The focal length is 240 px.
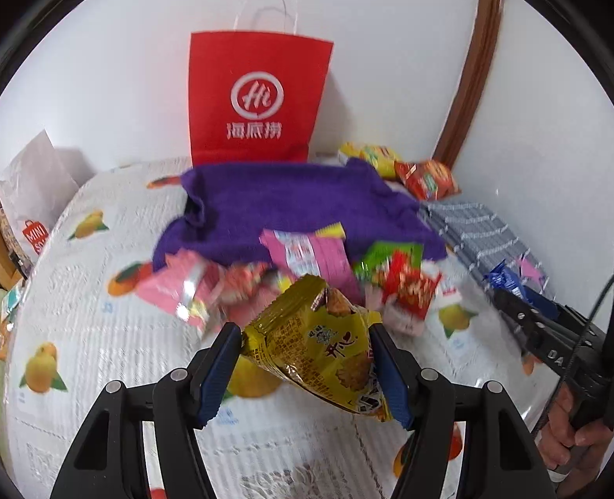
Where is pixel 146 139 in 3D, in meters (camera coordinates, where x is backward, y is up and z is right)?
(-0.404, 0.250, -0.351)

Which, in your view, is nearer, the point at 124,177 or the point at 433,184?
the point at 124,177

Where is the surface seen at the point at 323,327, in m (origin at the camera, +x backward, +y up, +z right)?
(-0.094, -0.032, 0.007)

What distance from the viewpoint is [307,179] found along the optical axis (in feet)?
1.377

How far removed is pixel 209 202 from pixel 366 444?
1.175 ft

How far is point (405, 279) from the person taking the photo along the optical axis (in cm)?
21.8

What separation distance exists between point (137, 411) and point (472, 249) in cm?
43.2

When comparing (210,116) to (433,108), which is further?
(433,108)

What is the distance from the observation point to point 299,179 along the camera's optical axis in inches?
16.34

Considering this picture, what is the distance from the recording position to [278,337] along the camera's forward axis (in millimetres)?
93

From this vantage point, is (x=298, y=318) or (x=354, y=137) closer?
(x=298, y=318)

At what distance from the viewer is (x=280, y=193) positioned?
0.385 m

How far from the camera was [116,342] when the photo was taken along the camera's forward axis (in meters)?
0.163

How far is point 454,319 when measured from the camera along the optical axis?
0.825 ft

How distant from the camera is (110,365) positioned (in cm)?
14.6

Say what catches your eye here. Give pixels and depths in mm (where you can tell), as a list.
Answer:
- white bag (31, 213)
- purple towel (287, 205): 362 mm
- red paper bag (256, 99): 333 mm
- yellow snack packet (319, 345): 92 mm
- table (92, 306)

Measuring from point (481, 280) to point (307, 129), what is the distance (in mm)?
397

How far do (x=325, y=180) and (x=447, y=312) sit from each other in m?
0.303
